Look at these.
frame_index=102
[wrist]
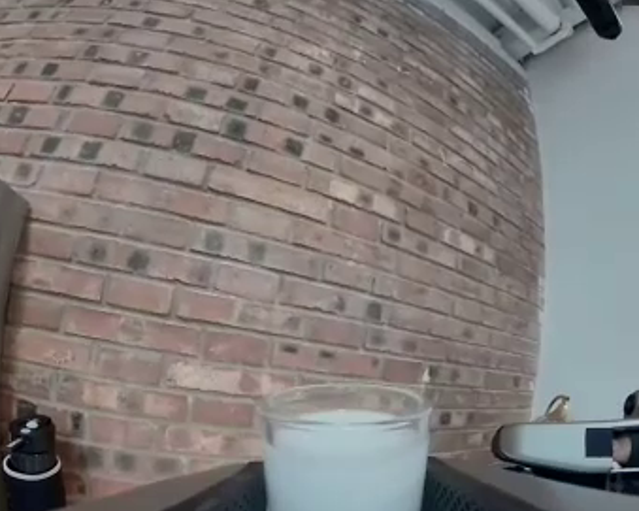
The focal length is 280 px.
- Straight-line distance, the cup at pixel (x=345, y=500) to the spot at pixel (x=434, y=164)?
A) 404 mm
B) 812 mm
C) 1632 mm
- B
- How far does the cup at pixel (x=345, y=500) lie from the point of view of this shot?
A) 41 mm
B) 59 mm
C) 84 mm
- B
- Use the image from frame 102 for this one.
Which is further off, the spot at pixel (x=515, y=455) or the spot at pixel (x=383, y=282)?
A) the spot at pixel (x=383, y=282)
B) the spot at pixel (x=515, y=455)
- A
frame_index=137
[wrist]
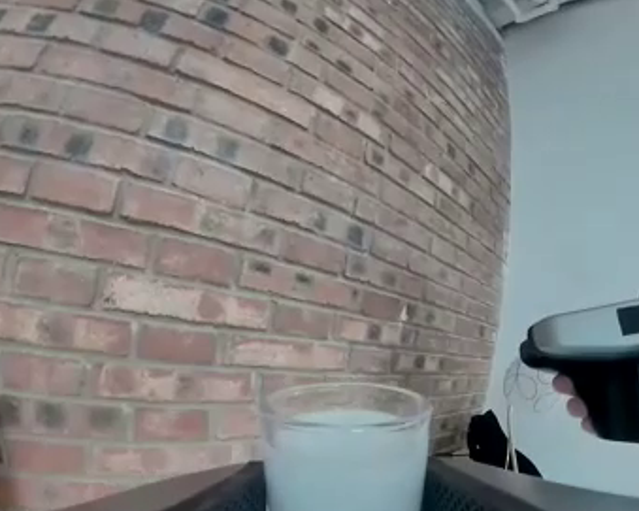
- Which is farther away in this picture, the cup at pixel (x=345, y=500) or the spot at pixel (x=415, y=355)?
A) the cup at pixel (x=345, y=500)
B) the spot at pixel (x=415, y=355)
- B
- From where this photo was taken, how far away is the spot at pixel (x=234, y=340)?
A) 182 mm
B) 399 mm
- B
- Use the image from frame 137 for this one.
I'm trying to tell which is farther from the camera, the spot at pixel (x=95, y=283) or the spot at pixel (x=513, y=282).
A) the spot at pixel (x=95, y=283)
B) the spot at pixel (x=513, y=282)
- B
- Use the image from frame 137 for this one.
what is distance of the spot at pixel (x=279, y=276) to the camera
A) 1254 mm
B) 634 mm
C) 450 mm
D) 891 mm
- C
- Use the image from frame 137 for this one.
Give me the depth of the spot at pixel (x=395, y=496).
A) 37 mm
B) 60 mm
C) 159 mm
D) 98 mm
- B
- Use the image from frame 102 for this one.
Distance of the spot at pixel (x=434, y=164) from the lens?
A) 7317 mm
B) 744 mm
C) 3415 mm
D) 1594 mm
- B
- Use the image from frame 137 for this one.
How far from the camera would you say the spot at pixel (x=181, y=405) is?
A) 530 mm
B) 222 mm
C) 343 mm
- C
